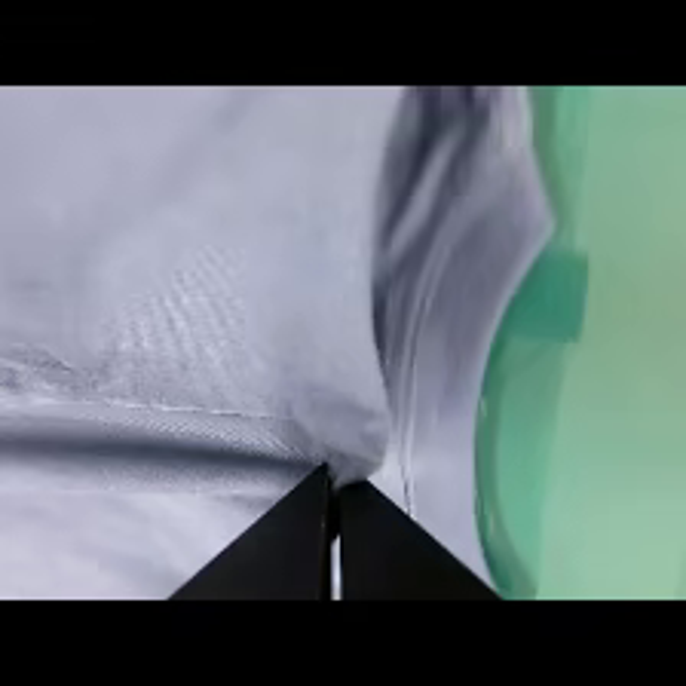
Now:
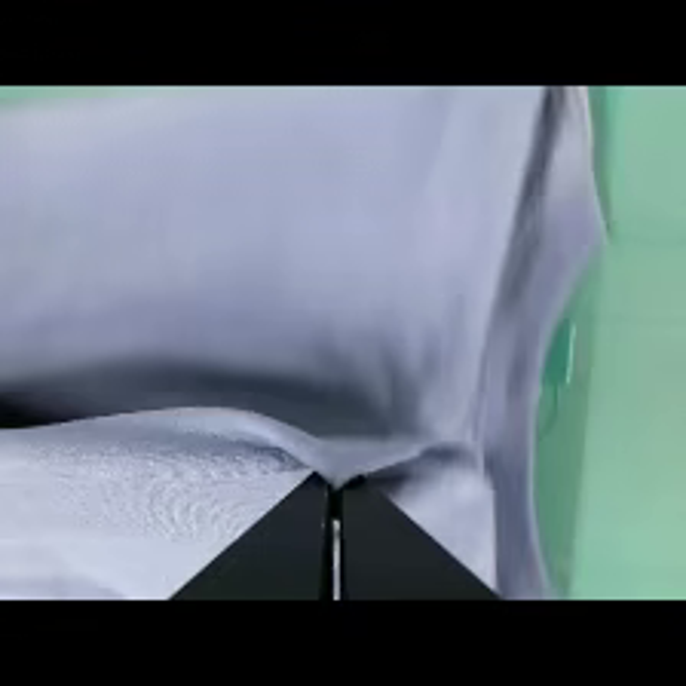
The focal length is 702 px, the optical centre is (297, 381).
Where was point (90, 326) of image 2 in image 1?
out of view
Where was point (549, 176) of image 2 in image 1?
[468, 194]
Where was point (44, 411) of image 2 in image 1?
out of view
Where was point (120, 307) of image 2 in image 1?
out of view
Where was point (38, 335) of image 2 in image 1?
out of view
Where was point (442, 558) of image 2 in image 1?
on the gripper
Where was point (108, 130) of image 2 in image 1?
out of view
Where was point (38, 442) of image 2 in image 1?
out of view
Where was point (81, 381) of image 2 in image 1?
out of view
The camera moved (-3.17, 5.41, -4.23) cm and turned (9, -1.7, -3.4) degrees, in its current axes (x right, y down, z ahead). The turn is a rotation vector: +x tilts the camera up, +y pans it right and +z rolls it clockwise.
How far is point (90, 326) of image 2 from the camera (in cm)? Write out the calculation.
Match in image 1: out of view, so can't triangulate
Depth by eye ≈ 28.4 cm
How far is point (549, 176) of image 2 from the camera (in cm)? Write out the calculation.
Match in image 1: (468, 194)
Lens distortion: small
With the camera's turn undone = (468, 194) rotated by (-9, 1.7, 3.4) degrees = (493, 318)
Parallax in y = 318 - 176 = 142 px
Pixels from centre = 318 - 381 = -63 px
Depth = (focal length × move down - pixels from centre × move ahead) / parallax = (702 × 5.41 - (-63) × (-4.23)) / 142 = (3797.82 - 266.49) / 142 = 3531.33 / 142 = 24.9 cm
